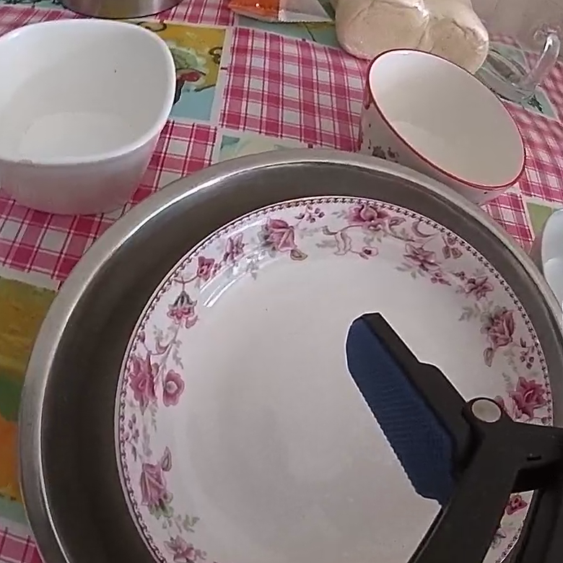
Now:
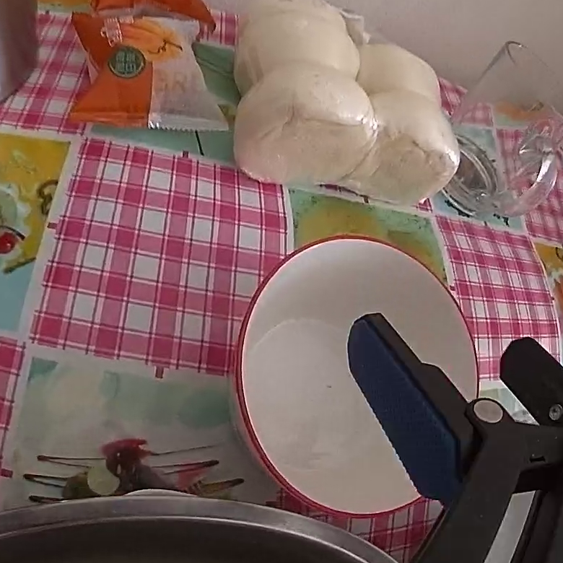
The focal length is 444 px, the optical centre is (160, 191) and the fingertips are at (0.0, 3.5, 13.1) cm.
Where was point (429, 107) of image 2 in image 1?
[462, 4]
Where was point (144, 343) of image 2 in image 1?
[297, 130]
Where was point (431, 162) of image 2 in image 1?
[468, 37]
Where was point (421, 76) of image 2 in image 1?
out of view
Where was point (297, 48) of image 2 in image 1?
out of view
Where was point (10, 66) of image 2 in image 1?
out of view
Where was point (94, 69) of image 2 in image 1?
out of view
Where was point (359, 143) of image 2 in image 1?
[418, 22]
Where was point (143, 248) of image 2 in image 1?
[287, 82]
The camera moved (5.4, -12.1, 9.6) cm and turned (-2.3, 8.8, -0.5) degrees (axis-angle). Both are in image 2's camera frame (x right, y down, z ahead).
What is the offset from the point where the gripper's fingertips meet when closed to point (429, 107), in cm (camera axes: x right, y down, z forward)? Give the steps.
In image 1: (462, 4)
Lens distortion: too large to triangulate
Depth ~ 22.3 cm
Right of the camera ~ 15.7 cm
Down from the camera ~ -4.9 cm
Offset = (right, down, depth) - fingertips = (15.7, -4.9, 22.3) - (0.0, 3.5, 13.1) = (15.7, -8.4, 9.2) cm
Is that point where the fingertips would close? no
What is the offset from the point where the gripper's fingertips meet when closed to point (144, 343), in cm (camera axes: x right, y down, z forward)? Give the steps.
In image 1: (297, 130)
Lens distortion: small
Corrected for the turn = (297, 130) rotated by (2.3, -8.8, 0.5) degrees = (226, 115)
Parallax in y = 115 - 343 = -228 px
Pixels from centre = 115 - 191 = -76 px
Depth = (focal length * move down - pixels from centre * move ahead) / parallax = (444 * (-12.1) - (-76) * 9.6) / (-228) = (-5372.4 - (-729.6)) / (-228) = -4642.8 / (-228) = 20.4 cm
Right of the camera ~ -0.8 cm
Down from the camera ~ 7.3 cm
Offset = (right, down, depth) - fingertips = (-0.8, 7.3, 20.4) - (0.0, 3.5, 13.1) = (-0.8, 3.8, 7.3) cm
Is that point where the fingertips would close? no
